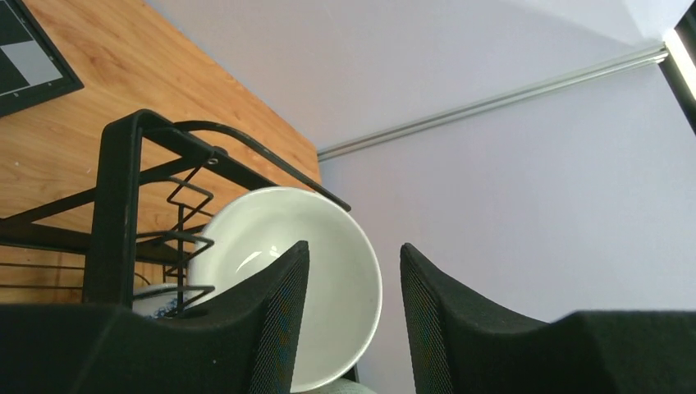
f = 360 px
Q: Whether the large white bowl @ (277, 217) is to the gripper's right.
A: No.
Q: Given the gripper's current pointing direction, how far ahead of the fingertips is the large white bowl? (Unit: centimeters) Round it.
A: 5
